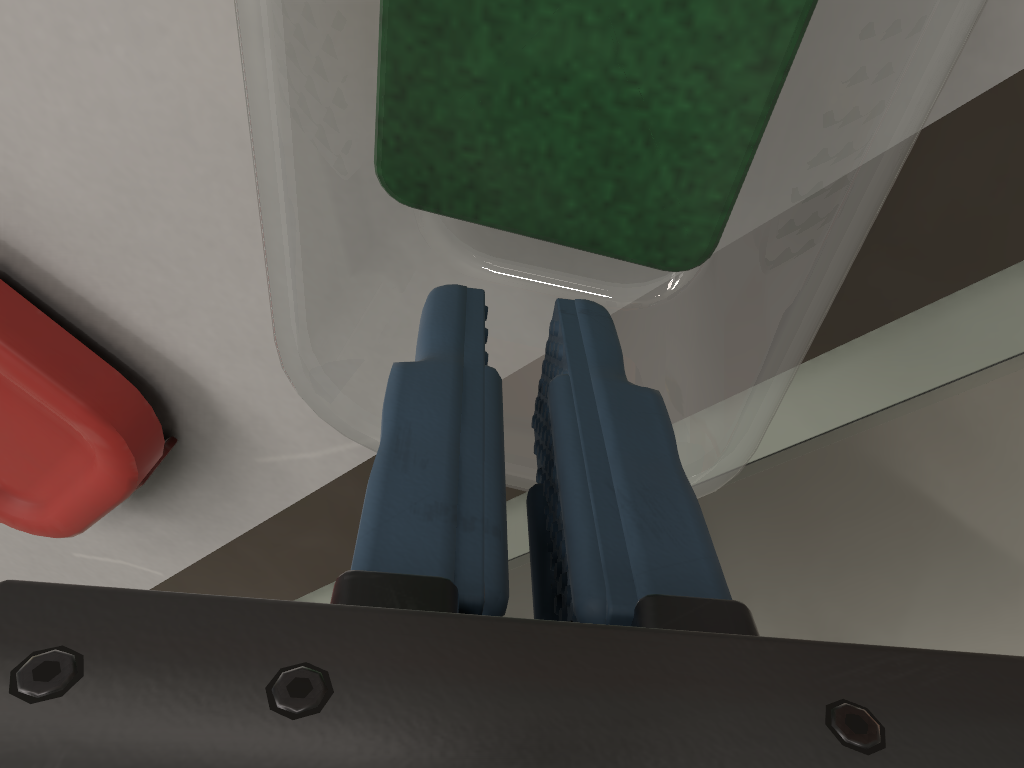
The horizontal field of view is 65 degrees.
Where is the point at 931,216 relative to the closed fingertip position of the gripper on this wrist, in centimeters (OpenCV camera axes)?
(8.9, -3.0, 1.5)

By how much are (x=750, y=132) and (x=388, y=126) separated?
0.201 ft

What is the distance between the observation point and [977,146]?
157 mm

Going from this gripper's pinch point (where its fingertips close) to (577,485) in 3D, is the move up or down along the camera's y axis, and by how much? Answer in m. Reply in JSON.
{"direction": "down", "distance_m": 0.018}

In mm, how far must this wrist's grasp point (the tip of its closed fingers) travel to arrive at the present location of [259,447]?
147

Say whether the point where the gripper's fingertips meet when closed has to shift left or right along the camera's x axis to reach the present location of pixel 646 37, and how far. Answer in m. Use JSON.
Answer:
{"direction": "right", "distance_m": 0.021}

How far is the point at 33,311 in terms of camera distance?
234 millimetres

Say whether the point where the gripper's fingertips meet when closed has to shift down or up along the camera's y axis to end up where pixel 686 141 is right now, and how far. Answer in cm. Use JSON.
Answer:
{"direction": "up", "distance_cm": 3.5}

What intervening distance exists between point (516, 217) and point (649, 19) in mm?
42

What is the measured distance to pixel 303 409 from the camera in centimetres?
25.2

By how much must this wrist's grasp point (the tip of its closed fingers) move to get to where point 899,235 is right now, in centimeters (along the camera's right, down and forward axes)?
(8.4, -2.7, 1.9)

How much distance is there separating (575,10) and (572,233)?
0.128ft

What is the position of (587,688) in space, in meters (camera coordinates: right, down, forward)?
(0.006, 0.024, 0.062)

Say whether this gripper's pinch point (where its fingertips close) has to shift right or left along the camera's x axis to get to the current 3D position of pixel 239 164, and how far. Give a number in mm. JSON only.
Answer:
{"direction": "left", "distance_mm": 66}

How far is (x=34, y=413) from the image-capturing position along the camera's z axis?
0.247 metres

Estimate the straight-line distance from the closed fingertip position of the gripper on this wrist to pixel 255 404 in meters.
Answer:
0.131

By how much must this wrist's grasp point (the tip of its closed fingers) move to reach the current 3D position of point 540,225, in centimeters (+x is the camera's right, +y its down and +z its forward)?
(0.6, -2.4, -0.6)

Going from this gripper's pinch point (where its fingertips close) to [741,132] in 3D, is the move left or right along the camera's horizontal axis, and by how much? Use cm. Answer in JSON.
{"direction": "right", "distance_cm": 3.7}

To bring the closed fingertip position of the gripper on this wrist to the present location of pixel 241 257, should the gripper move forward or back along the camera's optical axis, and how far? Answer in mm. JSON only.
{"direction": "forward", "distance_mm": 61}

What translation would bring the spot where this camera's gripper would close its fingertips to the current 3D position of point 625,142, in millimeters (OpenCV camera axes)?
(19, -35, -20)
